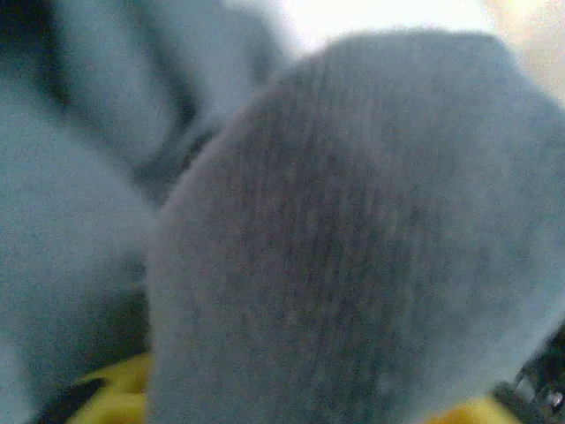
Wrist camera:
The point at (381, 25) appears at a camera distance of 39.0 cm.
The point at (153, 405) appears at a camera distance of 5.8 cm.
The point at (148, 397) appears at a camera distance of 6.0 cm.
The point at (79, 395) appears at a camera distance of 5.9 cm.
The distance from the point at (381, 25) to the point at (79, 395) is 43.6 cm.
